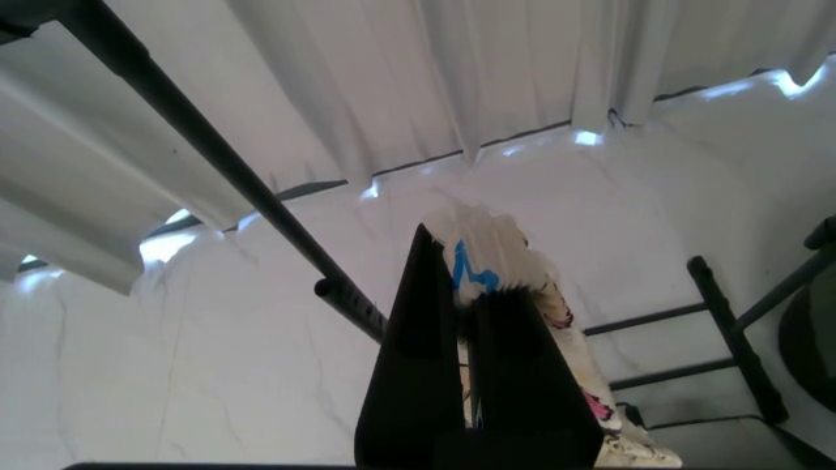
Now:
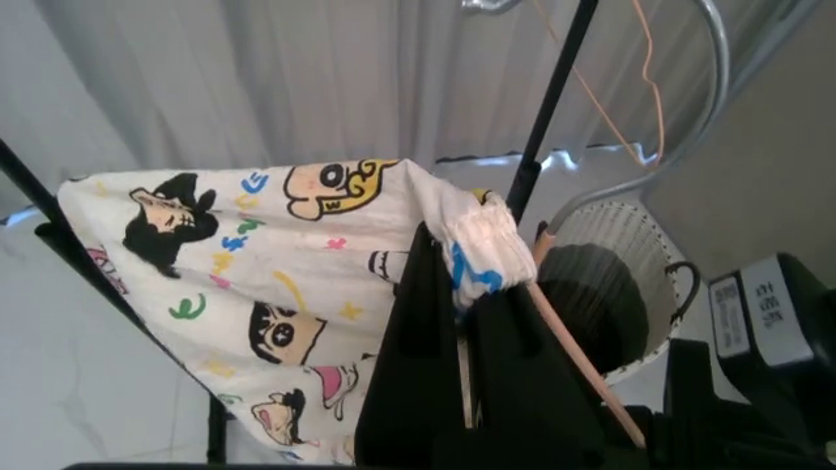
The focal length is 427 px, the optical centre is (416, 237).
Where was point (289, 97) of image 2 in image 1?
[477, 61]
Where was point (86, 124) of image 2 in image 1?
[288, 131]
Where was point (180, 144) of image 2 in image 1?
[368, 136]
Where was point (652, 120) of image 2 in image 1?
out of view
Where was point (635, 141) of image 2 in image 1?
out of view
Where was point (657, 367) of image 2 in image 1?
out of view
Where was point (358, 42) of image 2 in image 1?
out of view
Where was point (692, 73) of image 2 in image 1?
out of view
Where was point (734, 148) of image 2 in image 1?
out of view
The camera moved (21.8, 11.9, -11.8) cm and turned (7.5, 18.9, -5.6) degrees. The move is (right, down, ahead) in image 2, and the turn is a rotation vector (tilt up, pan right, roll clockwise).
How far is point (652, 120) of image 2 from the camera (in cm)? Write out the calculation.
In image 1: out of view, so can't triangulate
Depth ~ 179.5 cm
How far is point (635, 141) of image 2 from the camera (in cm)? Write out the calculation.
In image 1: out of view, so can't triangulate
Depth ~ 189.2 cm
